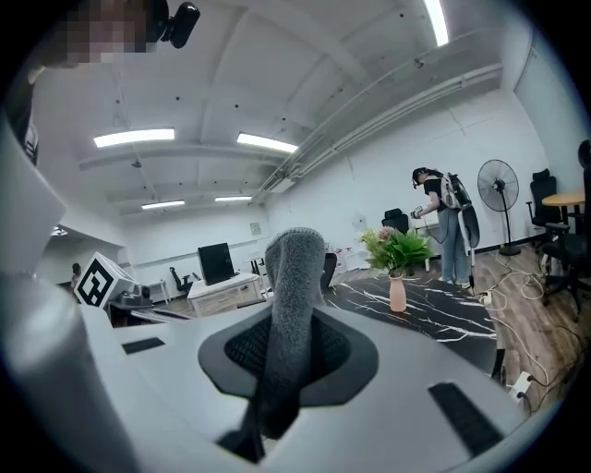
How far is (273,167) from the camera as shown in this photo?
4013 millimetres

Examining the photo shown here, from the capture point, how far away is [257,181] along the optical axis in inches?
178.17

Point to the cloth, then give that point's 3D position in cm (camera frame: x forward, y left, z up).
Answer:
[293,304], at (7.6, 0.1, -4.1)

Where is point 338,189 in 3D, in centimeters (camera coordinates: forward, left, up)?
(330.5, -107.1, 111.1)

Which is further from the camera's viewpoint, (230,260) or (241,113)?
(241,113)

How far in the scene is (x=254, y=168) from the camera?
378.1 centimetres

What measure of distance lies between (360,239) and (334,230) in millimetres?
3140

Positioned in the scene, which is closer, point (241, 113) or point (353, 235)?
point (241, 113)

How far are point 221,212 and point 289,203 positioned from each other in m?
2.612

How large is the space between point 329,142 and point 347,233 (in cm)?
221.4

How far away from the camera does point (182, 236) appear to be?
397.6cm

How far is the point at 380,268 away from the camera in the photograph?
446 millimetres

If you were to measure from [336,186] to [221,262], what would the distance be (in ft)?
9.993

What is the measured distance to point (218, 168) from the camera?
325.6 cm

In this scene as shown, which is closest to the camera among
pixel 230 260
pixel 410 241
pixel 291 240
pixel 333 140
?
pixel 291 240

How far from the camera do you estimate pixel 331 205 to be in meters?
3.509

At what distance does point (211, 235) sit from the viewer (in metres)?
4.564

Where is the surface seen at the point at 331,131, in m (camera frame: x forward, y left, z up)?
(2.788, -0.835, 2.415)
